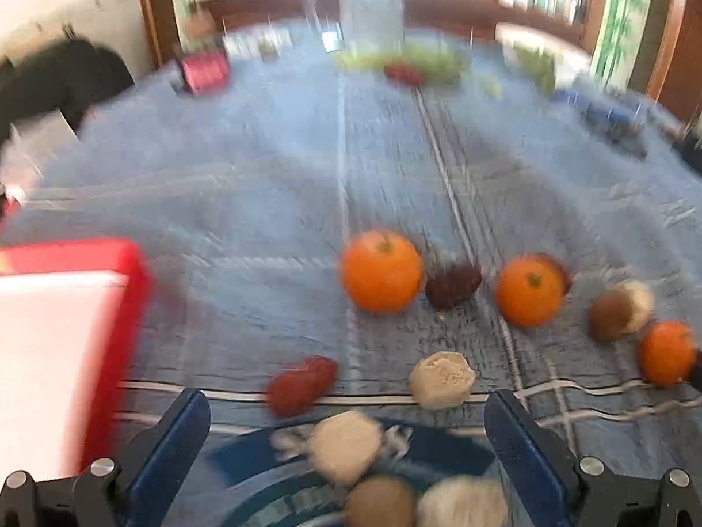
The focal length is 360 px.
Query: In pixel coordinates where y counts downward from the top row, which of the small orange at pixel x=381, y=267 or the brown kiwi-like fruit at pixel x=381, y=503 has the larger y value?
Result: The brown kiwi-like fruit.
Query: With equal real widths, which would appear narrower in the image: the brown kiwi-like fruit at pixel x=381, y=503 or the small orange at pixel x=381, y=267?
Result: The small orange.
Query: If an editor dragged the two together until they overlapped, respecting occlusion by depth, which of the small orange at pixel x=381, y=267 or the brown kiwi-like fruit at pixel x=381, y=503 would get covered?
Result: The small orange.
